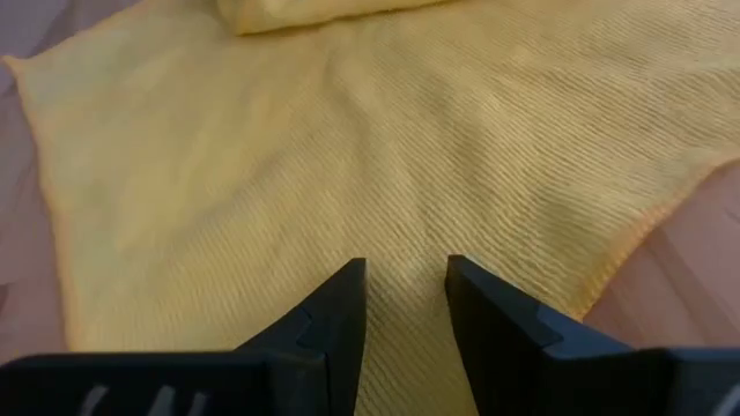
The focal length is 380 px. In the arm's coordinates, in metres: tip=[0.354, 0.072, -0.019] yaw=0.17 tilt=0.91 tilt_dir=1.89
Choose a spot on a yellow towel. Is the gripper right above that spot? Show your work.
Yellow towel: pixel (494, 131)
Spot straight below the gripper: (411, 273)
Error right in the picture ≈ 0.030 m
Error up in the picture ≈ 0.045 m
Picture right, in the arm's axes = (cos(yaw), sin(yaw)) = (cos(0.17), sin(0.17)) = (0.986, 0.169)
Picture up, in the arm's axes = (-sin(yaw), cos(yaw)) = (-0.169, 0.986)
Move = error right × picture right + error up × picture up = 0.030 × (0.986, 0.169) + 0.045 × (-0.169, 0.986) = (0.022, 0.049) m
New position = tip + move = (0.354, 0.072) + (0.022, 0.049) = (0.376, 0.121) m
Length of the move = √(0.022² + 0.049²) = 0.054 m
Lined up (within 0.02 m)? 0.054 ≥ 0.02, so no
